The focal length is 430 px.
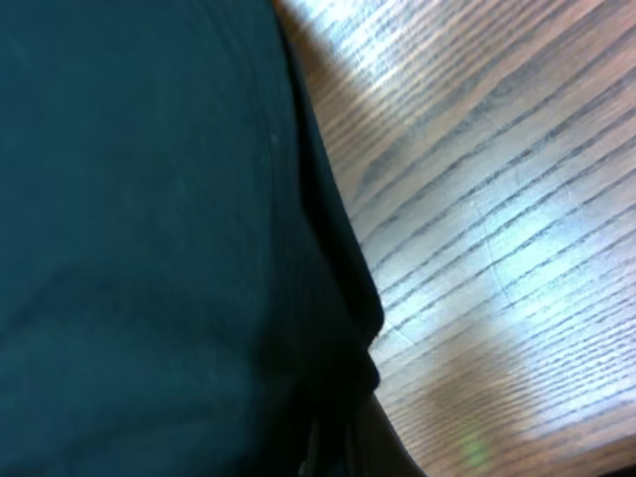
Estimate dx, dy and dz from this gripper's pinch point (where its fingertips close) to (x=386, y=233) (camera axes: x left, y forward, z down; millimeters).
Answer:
(-25, 77, -36)

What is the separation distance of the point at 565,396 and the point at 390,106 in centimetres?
15.6

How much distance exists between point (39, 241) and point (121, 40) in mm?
97

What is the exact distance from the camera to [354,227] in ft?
0.565

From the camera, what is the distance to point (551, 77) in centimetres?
13.8

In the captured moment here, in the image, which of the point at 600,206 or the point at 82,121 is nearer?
the point at 600,206

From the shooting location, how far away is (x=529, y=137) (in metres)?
0.147

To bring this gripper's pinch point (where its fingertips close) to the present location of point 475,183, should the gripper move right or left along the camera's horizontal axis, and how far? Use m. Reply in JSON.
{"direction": "right", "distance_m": 0.056}

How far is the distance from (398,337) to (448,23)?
0.128 m

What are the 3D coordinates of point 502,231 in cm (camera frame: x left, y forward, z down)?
(-7.2, 16.4, -0.3)

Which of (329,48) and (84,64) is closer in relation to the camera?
(329,48)

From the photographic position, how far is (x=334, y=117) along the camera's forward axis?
0.154 metres

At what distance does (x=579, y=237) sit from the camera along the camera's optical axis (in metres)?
0.160

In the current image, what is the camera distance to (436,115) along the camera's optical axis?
14.9 centimetres

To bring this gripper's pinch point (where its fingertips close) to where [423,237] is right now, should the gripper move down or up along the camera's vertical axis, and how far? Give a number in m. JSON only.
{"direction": "up", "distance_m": 0.035}

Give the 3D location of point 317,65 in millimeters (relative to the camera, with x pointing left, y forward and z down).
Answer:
(0, 147, -60)

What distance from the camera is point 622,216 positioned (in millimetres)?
154

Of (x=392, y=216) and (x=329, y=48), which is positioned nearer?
(x=329, y=48)

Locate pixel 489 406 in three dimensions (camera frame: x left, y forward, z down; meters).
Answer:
(-0.083, 0.204, 0.081)

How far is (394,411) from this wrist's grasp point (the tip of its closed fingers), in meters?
0.136

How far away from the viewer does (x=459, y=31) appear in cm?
13.6

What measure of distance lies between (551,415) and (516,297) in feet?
0.236

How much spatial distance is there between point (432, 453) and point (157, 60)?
22.6cm

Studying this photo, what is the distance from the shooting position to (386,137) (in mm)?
155

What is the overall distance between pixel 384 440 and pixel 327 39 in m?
0.126
